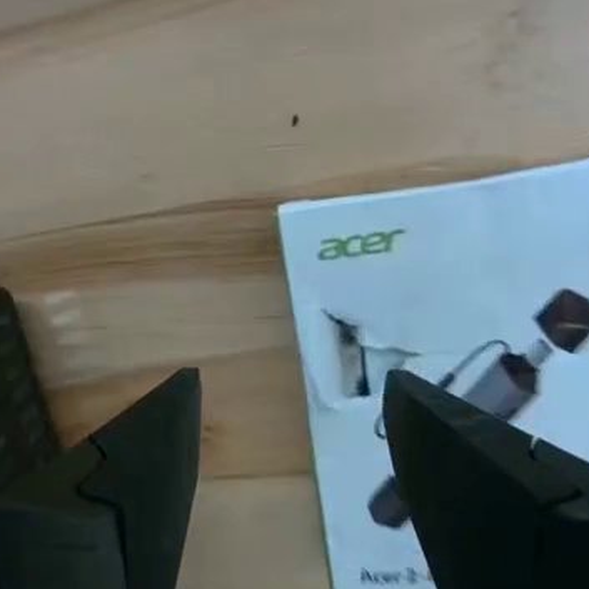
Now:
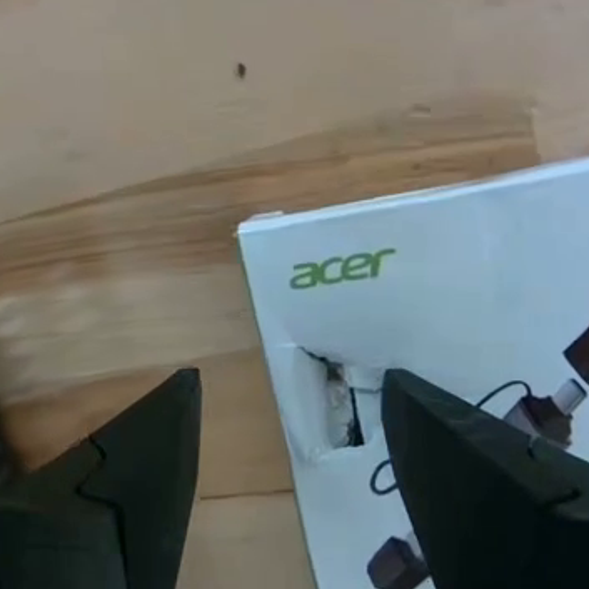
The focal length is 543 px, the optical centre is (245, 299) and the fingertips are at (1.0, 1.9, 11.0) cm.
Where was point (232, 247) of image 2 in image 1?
[271, 258]
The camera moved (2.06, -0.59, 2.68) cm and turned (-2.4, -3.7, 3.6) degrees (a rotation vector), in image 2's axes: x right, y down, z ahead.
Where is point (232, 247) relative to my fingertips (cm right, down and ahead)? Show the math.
Match in image 1: (271, 258)
Lens distortion: small
Corrected for the turn = (271, 258) rotated by (2.4, 3.7, -3.6) degrees = (303, 232)
Disparity in x = 303 - 232 = 71 px
Pixels from centre = 303 - 245 = 58 px
Depth = (focal length * move right - pixels from centre * move ahead) / disparity = (543 * 2.06 - 58 * 2.68) / 71 = (1118.58 - 155.44) / 71 = 963.14 / 71 = 13.6 cm
Right of the camera = (x - centre x) * depth / focal length = (232 - 245) * 13.6 / 543 = -0.3 cm
Down from the camera = (y - centre y) * depth / focal length = (247 - 299) * 13.6 / 543 = -1.3 cm
From the fingertips = (right, down, depth) - fingertips = (-0.3, -1.3, 13.6) - (1.0, 1.9, 11.0) = (-1.3, -3.2, 2.6) cm
Is that point where the fingertips would close? no
